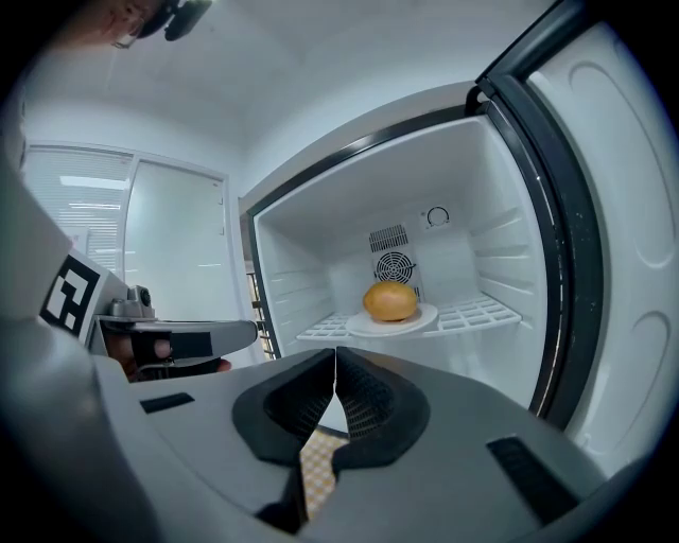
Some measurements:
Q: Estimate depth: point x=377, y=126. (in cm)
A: Approximately 102.1 cm.
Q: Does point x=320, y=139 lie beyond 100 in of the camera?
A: No
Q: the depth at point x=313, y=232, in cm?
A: It's 38.3 cm away.
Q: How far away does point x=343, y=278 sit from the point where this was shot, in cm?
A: That's 42.7 cm.
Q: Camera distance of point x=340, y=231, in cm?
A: I'd say 41.5 cm.
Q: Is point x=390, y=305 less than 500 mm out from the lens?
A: Yes
